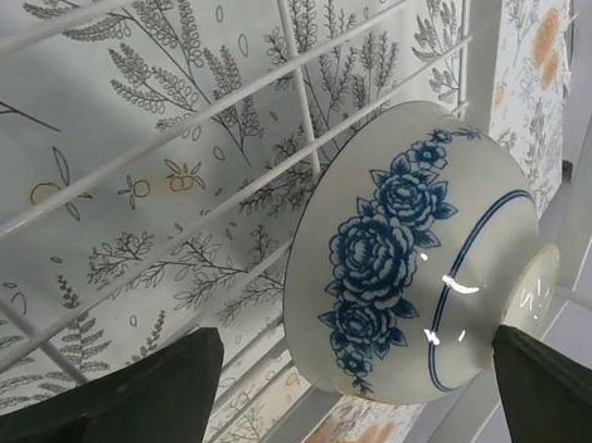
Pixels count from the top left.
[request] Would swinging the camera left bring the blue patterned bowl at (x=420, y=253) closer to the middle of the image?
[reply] no
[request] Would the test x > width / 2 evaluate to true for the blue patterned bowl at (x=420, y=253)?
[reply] yes
